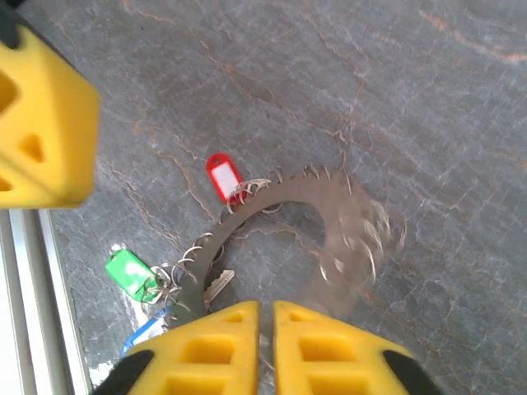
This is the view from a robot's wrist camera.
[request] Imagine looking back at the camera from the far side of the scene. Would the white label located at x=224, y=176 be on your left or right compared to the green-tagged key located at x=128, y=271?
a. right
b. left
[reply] b
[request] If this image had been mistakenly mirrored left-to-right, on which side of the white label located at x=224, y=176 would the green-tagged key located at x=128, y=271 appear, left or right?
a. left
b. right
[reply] b
